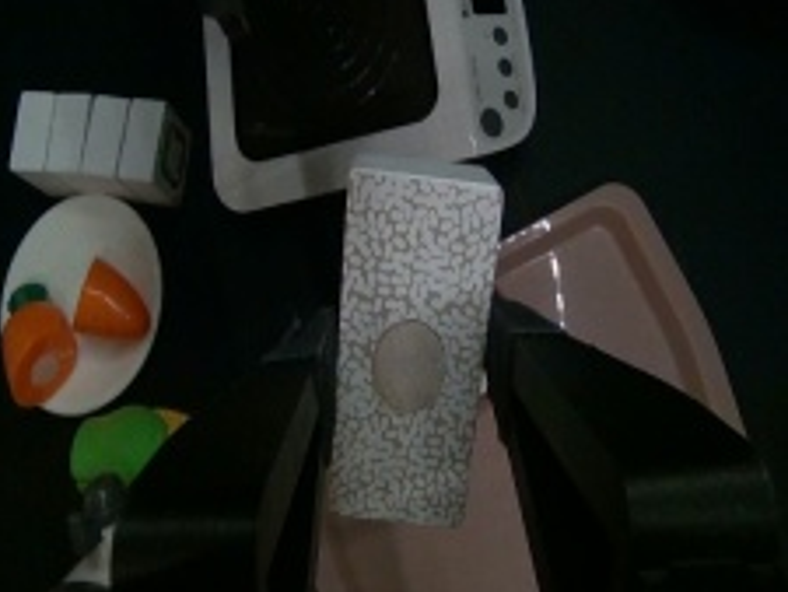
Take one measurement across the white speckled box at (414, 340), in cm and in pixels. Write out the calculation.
True size ≈ 3.3 cm
Edge pixels: (342, 335), (481, 345)
Size in the image = sqrt((481 - 342)^2 + (345 - 335)^2) = 139 px
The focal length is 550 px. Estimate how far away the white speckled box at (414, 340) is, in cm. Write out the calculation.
Depth = focal length * true size / size in the image = 550 * 3.3 / 139 = 13.1 cm
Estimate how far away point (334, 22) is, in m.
0.354
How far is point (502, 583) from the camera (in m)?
0.299
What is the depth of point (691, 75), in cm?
35.1
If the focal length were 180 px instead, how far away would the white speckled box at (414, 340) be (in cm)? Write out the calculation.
Depth = focal length * true size / size in the image = 180 * 3.3 / 139 = 4.3 cm
